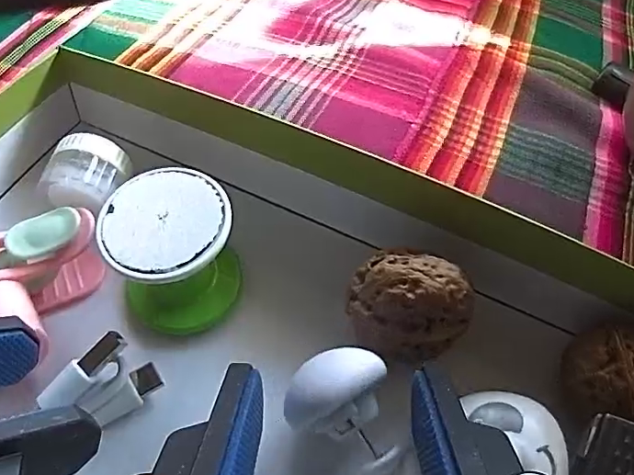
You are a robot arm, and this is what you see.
Can I get the width of the small white mushroom-shaped knob seen at (x=333, y=391) (m)?
0.019 m
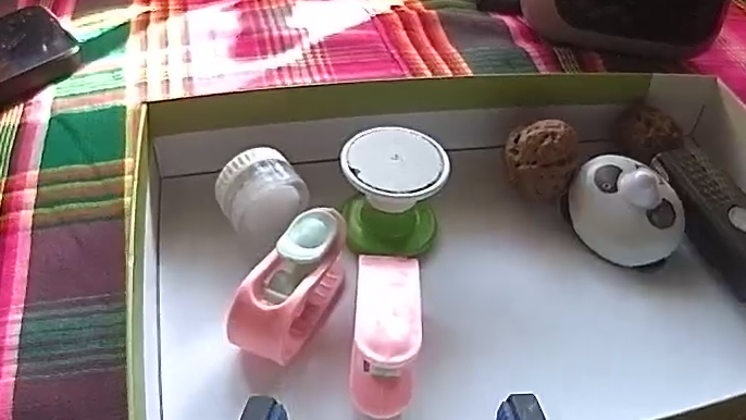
Can I get the width of the pink clip seen at (x=386, y=301)?
[a] 0.027 m
[b] 0.017 m
[b]
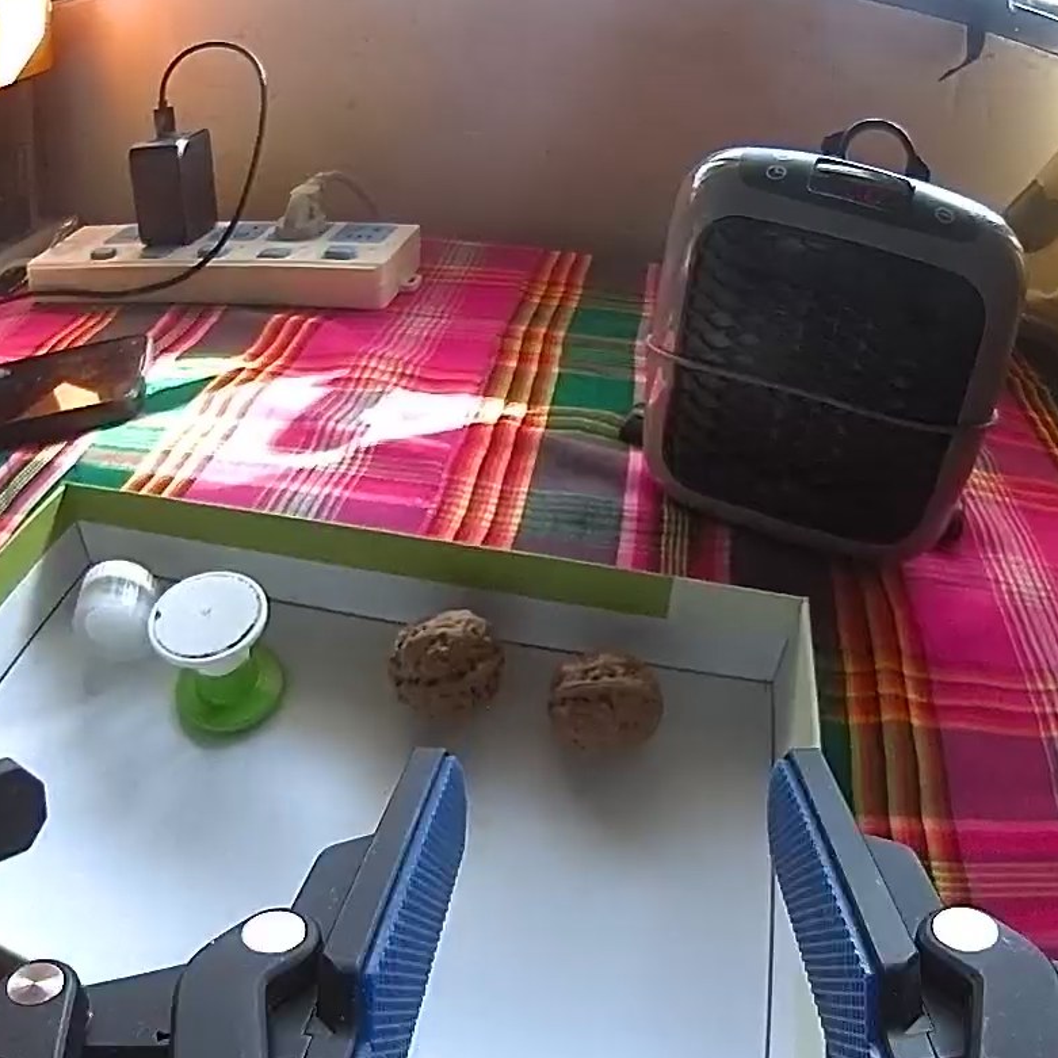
Can I get the width of the walnut seen at (x=603, y=701)?
[a] 0.009 m
[b] 0.029 m
[c] 0.016 m
[d] 0.005 m
[b]
